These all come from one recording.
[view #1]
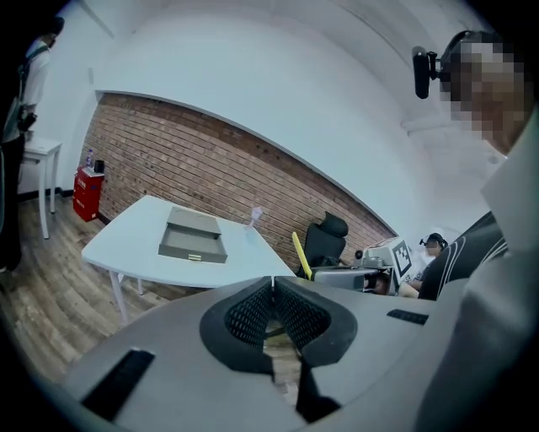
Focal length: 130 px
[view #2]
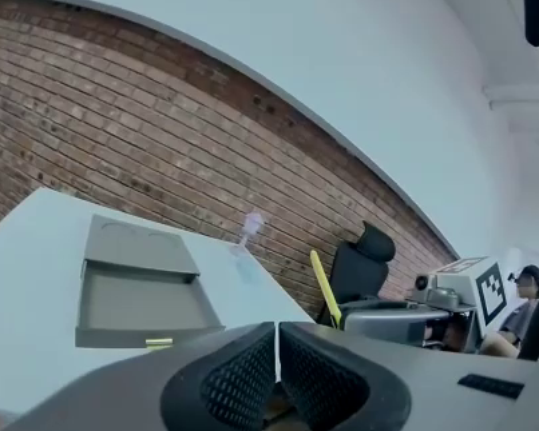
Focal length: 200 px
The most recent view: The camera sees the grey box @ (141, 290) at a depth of 336 mm.
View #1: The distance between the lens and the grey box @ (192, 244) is 449 mm.
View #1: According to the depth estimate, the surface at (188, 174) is 916 mm from the camera.
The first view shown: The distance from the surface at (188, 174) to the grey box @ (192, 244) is 742 mm.
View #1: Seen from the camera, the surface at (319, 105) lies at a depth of 828 mm.
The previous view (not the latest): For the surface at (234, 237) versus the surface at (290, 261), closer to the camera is the surface at (234, 237).
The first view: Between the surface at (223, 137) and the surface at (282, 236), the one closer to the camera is the surface at (223, 137).
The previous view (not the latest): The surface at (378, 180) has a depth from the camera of 1088 mm.
